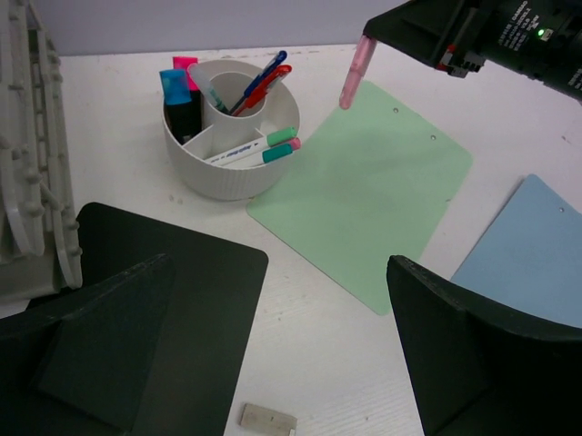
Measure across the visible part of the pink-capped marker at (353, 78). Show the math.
Physical size ≈ 6.9 cm
Opposite edges: (342, 108), (369, 38)
Size in pixels = √((369 - 342)² + (108 - 38)²) = 75 px
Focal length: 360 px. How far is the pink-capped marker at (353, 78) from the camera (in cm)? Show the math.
Distance = focal length × physical size / size in pixels = 360 × 6.9 / 75 = 33.1 cm
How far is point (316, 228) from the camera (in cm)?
44.9
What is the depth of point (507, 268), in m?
0.493
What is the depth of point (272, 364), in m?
0.372
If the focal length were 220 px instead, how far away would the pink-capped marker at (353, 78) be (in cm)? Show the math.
Distance = focal length × physical size / size in pixels = 220 × 6.9 / 75 = 20.2 cm
